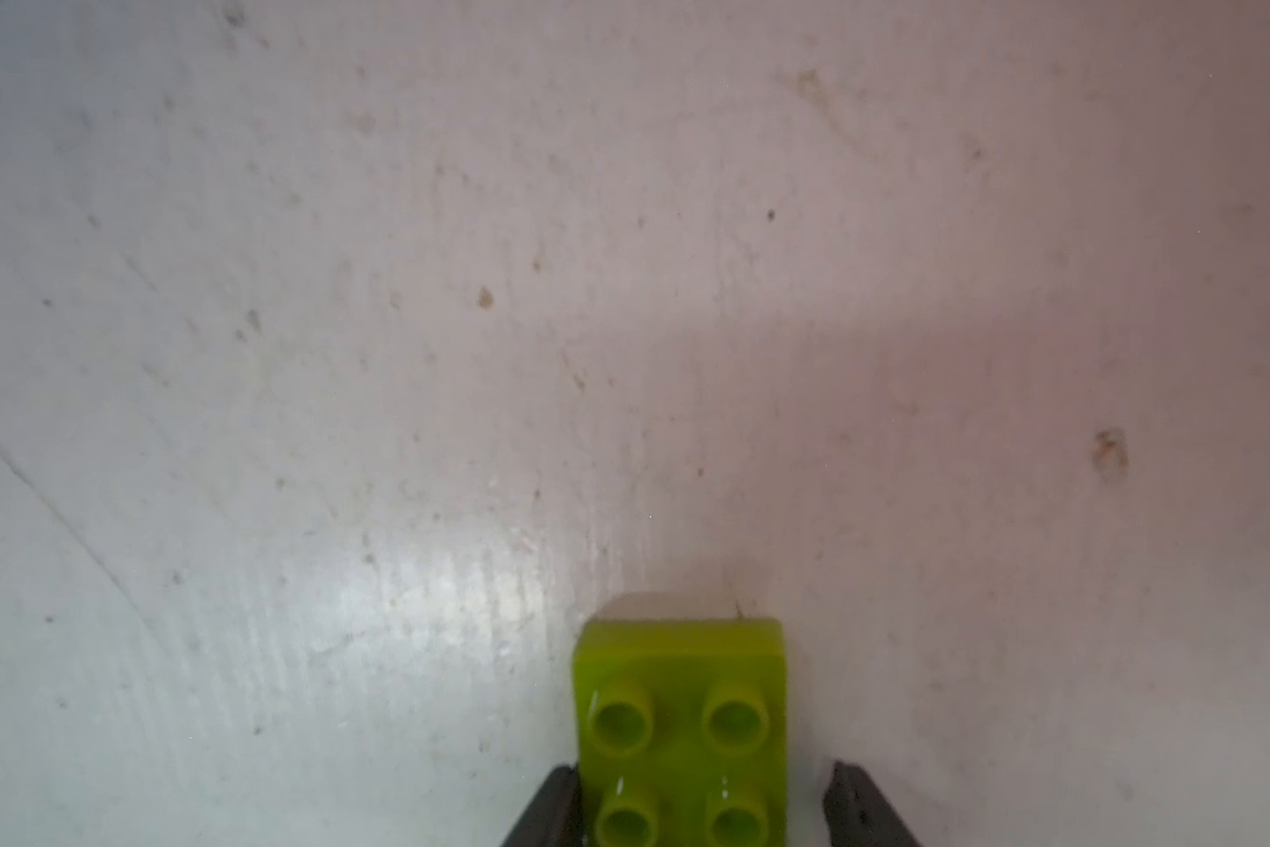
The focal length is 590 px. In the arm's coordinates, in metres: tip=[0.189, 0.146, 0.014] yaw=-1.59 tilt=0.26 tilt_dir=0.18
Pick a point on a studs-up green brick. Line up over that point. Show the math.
Studs-up green brick: pixel (676, 686)
Spot straight below the gripper: (693, 799)
Offset right in the picture ≈ -0.002 m
Offset up in the picture ≈ 0.022 m
Picture right, in the arm's axes = (cos(yaw), sin(yaw)) = (cos(-1.59), sin(-1.59)) = (-0.019, -1.000)
Picture up, in the arm's axes = (-sin(yaw), cos(yaw)) = (1.000, -0.019)
Move = offset right * picture right + offset up * picture up = -0.002 * (-0.019, -1.000) + 0.022 * (1.000, -0.019) = (0.022, 0.002) m
New position = tip + move = (0.189, 0.146) + (0.022, 0.002) = (0.211, 0.148) m
Length of the move = sqrt(0.022^2 + 0.002^2) = 0.022 m
Lined up before the move (within 0.02 m)? 0.022 >= 0.02, so no
